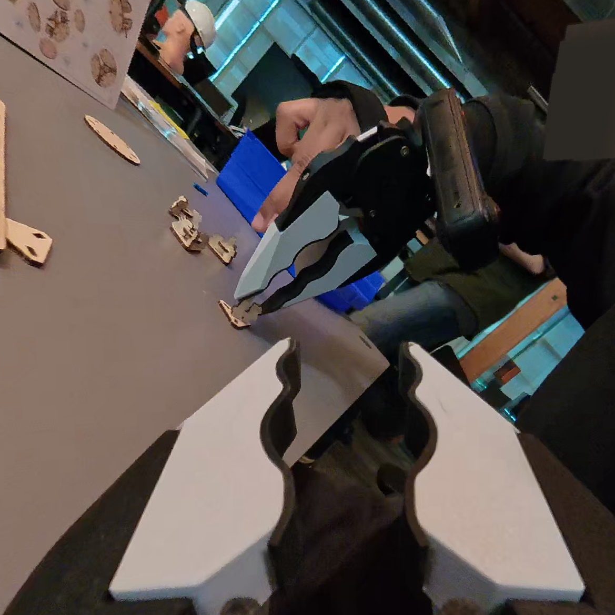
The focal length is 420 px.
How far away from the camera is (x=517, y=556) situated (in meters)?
0.06

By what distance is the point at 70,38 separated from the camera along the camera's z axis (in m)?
0.51

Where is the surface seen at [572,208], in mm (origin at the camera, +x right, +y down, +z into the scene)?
(251, -89, 397)

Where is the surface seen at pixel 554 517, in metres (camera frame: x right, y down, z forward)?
(0.043, 0.037, 0.064)

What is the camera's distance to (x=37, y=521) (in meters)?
0.11

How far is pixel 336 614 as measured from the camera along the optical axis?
0.691 ft

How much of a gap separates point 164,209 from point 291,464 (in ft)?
0.95

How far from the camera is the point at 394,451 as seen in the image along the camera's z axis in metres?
3.02

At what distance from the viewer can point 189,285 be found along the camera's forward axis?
1.041 ft

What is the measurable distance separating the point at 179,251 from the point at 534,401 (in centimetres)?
30.3

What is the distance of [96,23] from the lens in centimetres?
52.7

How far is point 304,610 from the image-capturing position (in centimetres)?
21.0

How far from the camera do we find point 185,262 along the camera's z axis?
35.1 centimetres

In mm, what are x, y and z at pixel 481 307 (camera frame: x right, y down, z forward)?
(668, 15, 1576)
